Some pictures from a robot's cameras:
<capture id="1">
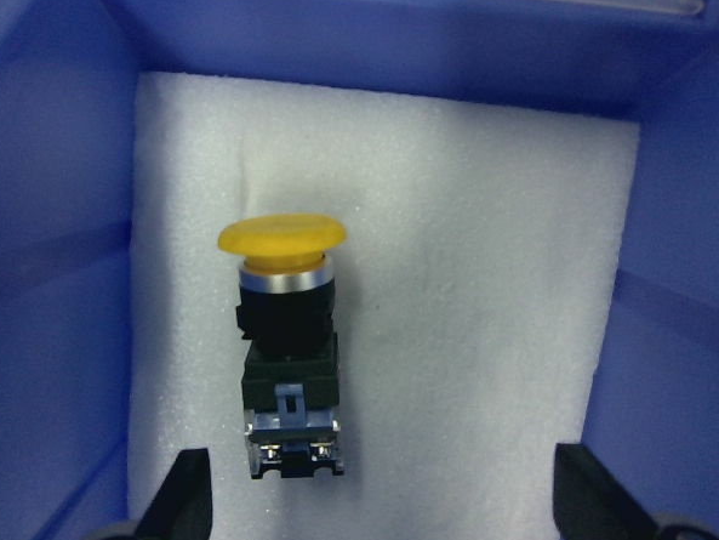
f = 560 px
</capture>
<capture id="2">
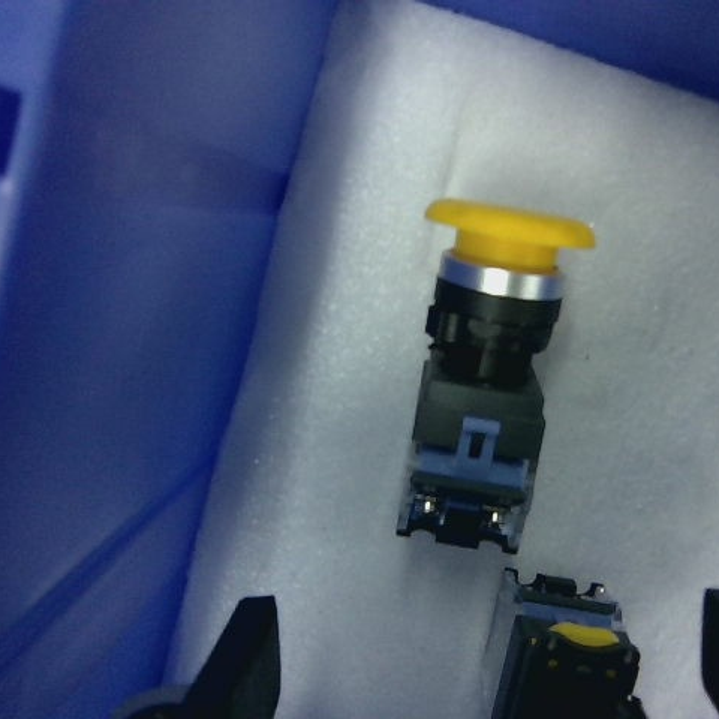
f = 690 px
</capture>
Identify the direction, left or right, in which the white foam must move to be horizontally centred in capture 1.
Left
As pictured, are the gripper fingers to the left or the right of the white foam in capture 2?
Left
